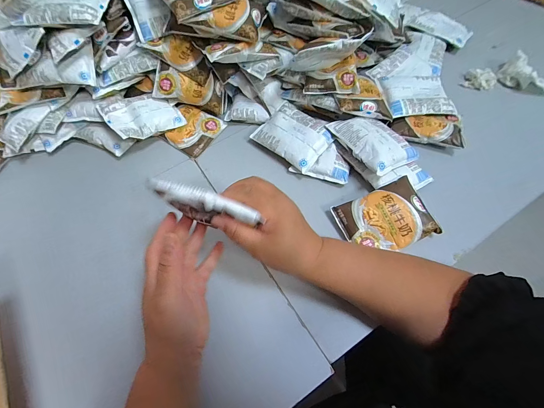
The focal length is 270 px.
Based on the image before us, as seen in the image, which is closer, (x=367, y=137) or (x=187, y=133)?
(x=367, y=137)

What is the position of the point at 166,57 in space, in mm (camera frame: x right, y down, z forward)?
(-185, -258, 483)

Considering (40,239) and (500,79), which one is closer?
(40,239)

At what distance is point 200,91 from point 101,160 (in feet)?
0.74

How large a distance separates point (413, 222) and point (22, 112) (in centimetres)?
68.6

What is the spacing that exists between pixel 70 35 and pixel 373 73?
0.52 m

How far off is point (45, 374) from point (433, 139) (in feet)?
2.16

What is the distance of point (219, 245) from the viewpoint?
1.194 ft

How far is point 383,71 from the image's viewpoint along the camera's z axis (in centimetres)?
53.7

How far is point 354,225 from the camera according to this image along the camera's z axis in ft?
1.31

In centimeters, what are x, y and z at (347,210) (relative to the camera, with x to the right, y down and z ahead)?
(11.2, 1.0, 40.7)

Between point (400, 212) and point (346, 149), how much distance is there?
133 mm

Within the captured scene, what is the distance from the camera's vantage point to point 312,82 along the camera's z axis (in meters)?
0.48

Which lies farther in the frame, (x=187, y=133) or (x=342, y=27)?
(x=187, y=133)

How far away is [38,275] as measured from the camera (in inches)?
15.96

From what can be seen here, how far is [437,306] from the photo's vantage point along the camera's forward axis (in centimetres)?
29.0

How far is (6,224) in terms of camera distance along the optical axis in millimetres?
459

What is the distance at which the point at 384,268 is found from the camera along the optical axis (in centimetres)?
31.1

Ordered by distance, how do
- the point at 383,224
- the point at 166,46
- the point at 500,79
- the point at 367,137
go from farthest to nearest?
1. the point at 500,79
2. the point at 166,46
3. the point at 367,137
4. the point at 383,224

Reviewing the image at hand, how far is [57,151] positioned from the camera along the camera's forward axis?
1.745 ft

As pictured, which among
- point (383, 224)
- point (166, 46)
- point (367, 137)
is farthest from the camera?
point (166, 46)

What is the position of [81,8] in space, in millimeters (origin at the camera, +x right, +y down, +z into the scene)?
(-284, -291, 408)

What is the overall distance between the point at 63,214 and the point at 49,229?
31mm
